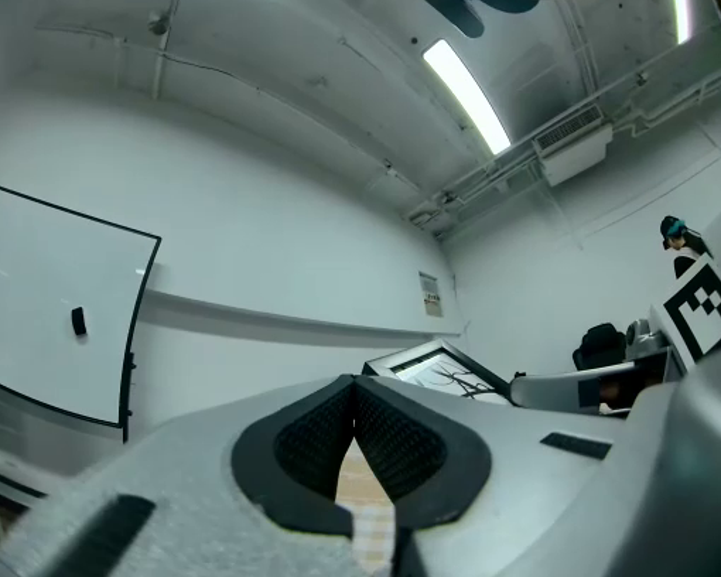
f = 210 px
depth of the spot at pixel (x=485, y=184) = 2.346 meters
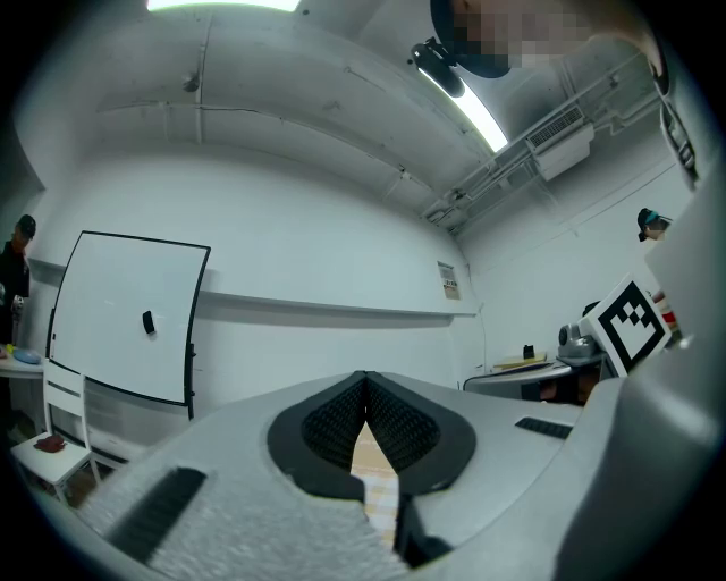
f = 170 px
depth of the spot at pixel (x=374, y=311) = 1.566 meters
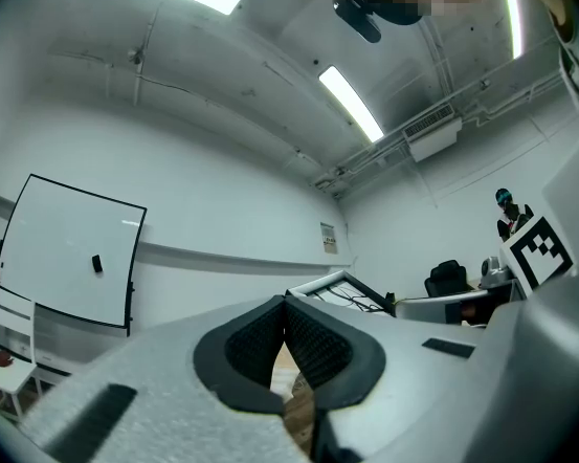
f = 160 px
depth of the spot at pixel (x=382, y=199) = 2.747 meters
